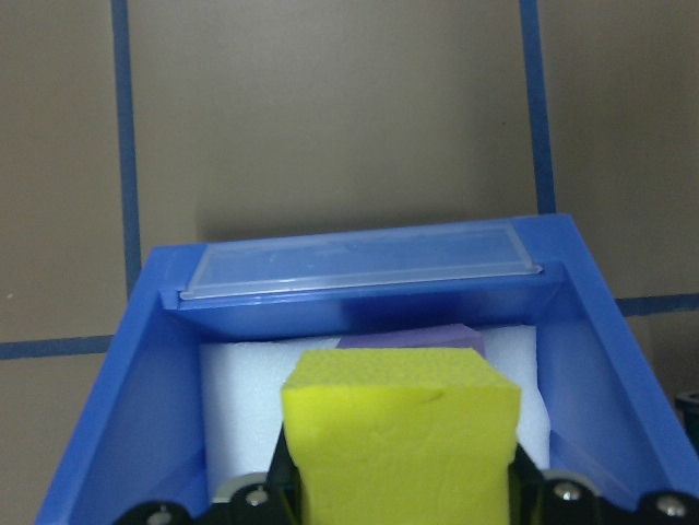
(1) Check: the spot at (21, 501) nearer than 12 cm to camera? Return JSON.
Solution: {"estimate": false}
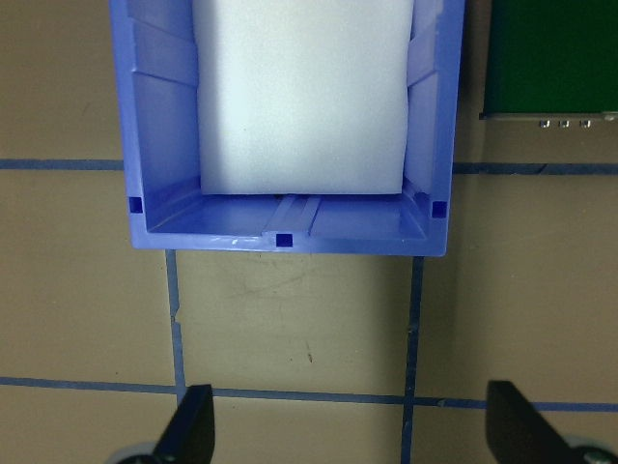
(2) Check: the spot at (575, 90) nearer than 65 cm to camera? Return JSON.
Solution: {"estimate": true}
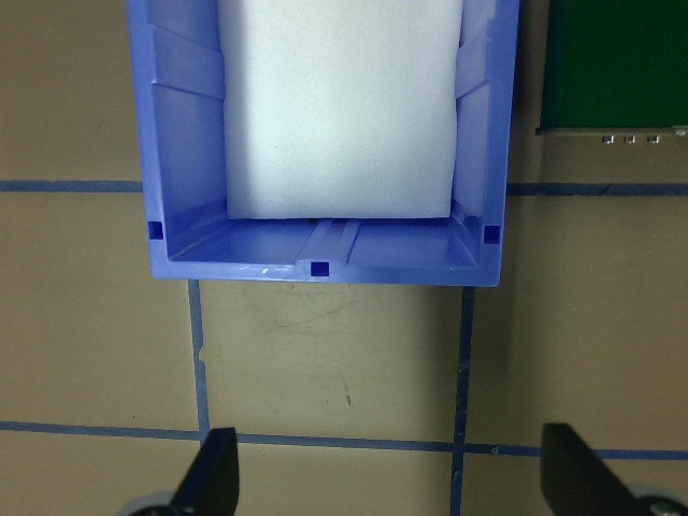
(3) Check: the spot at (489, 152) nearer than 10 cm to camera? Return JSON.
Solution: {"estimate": false}
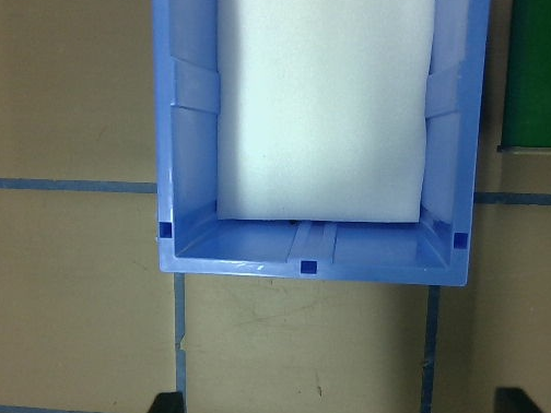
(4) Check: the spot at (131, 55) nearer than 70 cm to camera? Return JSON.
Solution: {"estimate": true}
